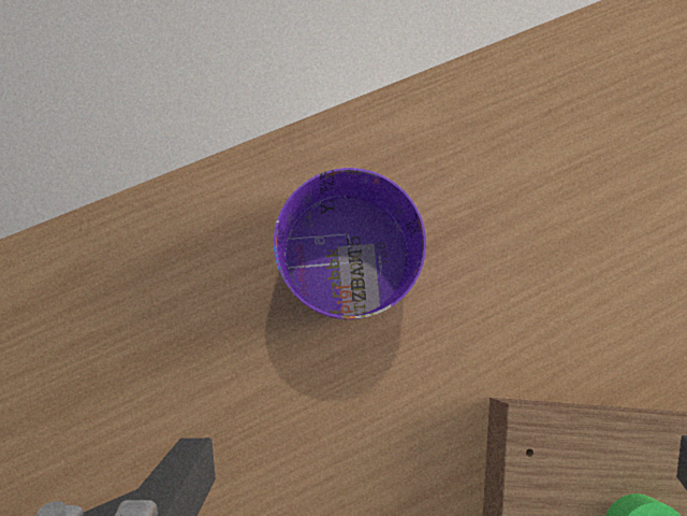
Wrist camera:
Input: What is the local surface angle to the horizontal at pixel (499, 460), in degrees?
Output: 89
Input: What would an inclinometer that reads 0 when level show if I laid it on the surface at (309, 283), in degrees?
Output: 0
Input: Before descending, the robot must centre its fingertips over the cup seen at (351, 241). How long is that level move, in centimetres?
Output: 7.5
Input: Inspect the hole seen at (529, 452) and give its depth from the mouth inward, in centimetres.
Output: 0.5
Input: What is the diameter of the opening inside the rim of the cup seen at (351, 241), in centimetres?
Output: 7.0
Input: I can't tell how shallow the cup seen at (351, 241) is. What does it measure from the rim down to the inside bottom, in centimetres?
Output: 5.0
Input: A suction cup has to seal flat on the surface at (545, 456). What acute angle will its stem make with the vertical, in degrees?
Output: 0
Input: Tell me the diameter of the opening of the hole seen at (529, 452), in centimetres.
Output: 0.4
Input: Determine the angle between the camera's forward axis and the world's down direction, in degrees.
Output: 8
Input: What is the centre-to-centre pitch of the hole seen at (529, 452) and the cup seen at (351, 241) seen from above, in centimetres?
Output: 13.8
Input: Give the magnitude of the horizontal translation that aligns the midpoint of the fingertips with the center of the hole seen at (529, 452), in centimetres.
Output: 8.1
